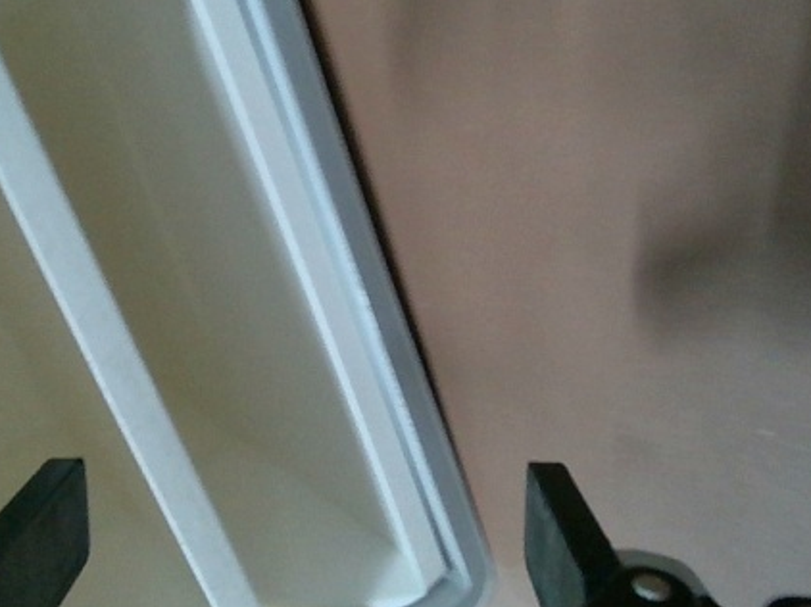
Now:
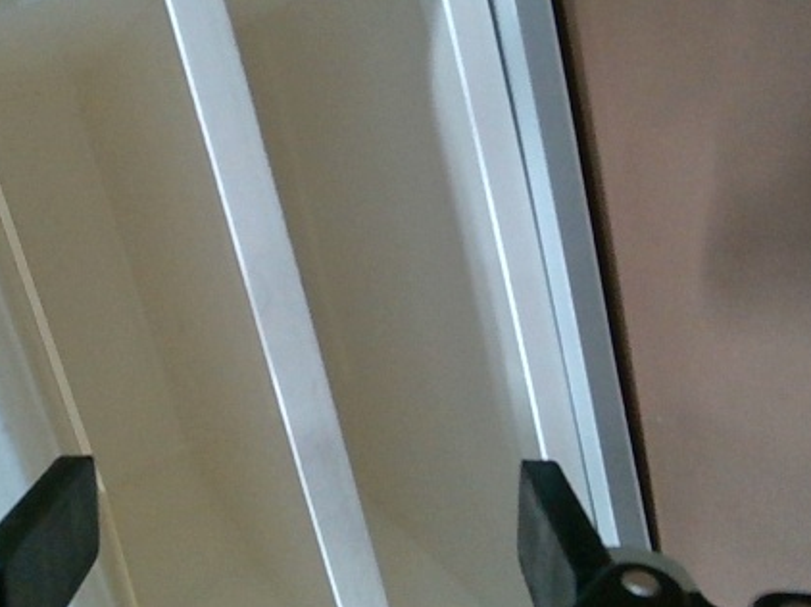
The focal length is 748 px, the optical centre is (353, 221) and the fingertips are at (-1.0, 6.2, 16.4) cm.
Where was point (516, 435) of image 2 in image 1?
[323, 364]
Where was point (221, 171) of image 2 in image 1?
out of view
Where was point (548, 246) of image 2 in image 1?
[316, 191]
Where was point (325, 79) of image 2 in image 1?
[117, 47]
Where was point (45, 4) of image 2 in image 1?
out of view
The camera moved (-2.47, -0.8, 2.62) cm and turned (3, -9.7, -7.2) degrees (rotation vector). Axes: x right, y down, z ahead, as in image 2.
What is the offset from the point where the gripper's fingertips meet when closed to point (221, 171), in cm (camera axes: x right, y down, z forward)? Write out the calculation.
In image 1: out of view, so can't triangulate
Depth by eye ≈ 15.7 cm
Right of the camera = (x - centre x) * depth / focal length = (221 - 353) * 15.7 / 748 = -2.8 cm
Down from the camera = (y - centre y) * depth / focal length = (171 - 221) * 15.7 / 748 = -1.0 cm
Offset = (right, down, depth) - fingertips = (-2.8, -1.0, 15.7) - (-1.0, 6.2, 16.4) = (-1.8, -7.2, -0.7) cm
Between the fingers? no
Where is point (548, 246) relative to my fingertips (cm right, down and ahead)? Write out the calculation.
In image 1: (316, 191)
Lens distortion: small
With the camera's turn undone = (316, 191) rotated by (-3, 9.7, 7.2) degrees = (444, 234)
Shift in x = 444 - 548 = -104 px
Pixels from centre = 444 - 353 = 91 px
Depth = (focal length * move right - pixels from centre * move ahead) / shift = (748 * (-2.47) - 91 * 2.62) / (-104) = (-1847.56 - 238.42) / (-104) = -2085.98 / (-104) = 20.1 cm
Right of the camera = (x - centre x) * depth / focal length = (548 - 353) * 20.1 / 748 = 5.2 cm
Down from the camera = (y - centre y) * depth / focal length = (246 - 221) * 20.1 / 748 = 0.7 cm
Offset = (right, down, depth) - fingertips = (5.2, 0.7, 20.1) - (-1.0, 6.2, 16.4) = (6.2, -5.5, 3.7) cm
Between the fingers? no
